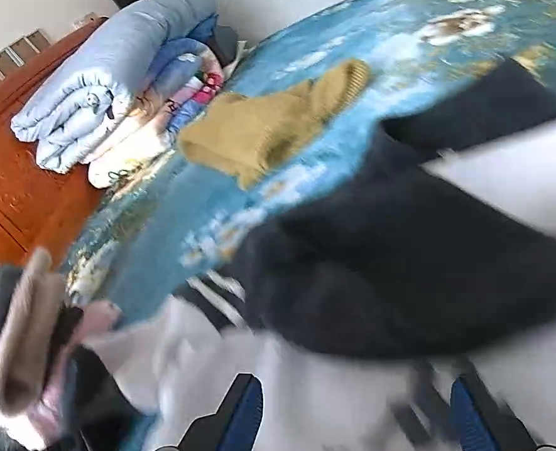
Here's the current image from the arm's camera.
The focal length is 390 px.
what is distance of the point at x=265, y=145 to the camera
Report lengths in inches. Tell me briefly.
Roughly 17.0 in from the viewpoint.
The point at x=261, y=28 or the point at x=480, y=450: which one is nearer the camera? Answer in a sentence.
Pretty sure it's the point at x=480, y=450.
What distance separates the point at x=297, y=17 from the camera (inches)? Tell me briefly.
Looks like 41.0 in.
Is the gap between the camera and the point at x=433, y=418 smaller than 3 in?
No.
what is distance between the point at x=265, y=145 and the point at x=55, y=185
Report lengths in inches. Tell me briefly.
About 37.0 in, straight-line.
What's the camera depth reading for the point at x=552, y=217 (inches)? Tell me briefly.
Somewhere near 5.7 in.
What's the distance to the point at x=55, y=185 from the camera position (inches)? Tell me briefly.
Roughly 42.1 in.
